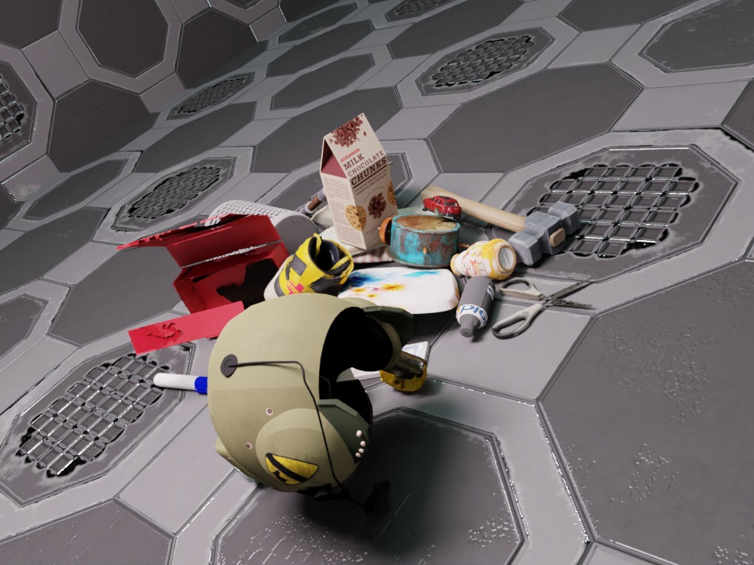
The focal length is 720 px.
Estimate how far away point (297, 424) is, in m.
0.948
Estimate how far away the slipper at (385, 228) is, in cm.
131.9
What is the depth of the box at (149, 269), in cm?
119.1
